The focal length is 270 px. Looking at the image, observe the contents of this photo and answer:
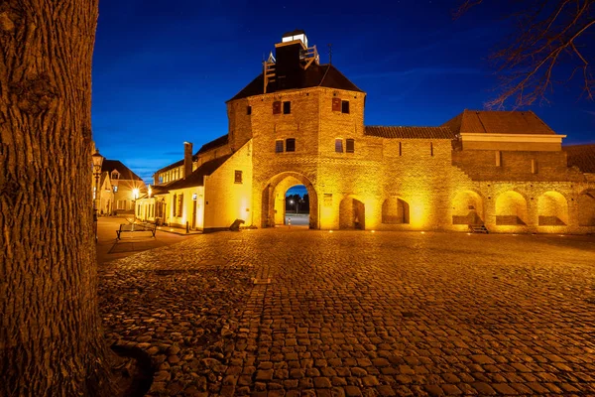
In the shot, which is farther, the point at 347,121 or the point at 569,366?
the point at 347,121

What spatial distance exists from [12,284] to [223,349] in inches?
92.0

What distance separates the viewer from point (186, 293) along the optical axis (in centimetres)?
583

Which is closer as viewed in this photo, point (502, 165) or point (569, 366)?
point (569, 366)

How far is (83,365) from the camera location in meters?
2.44

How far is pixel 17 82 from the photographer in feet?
6.70

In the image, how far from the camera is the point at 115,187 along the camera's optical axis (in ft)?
165

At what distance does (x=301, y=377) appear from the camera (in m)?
2.98

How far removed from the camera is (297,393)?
107 inches

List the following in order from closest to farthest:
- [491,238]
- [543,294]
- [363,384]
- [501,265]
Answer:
[363,384]
[543,294]
[501,265]
[491,238]

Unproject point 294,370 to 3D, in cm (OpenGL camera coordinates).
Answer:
(-4, -196, -311)

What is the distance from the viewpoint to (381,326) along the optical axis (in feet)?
14.1

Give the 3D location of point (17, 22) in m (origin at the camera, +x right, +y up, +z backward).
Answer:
(-2.10, 1.32, -2.05)

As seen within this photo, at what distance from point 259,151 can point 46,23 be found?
22560mm

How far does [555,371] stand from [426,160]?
75.1 feet

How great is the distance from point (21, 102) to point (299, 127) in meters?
22.4

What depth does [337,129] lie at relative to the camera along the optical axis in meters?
23.4

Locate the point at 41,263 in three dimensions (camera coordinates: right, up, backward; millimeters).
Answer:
(-2017, -511, -2150)

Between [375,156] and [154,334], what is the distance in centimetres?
2236

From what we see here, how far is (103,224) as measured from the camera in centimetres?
2723

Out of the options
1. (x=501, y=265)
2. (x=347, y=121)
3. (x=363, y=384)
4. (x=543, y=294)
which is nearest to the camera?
(x=363, y=384)

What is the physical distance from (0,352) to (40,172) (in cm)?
133

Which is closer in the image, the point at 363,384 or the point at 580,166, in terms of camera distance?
the point at 363,384
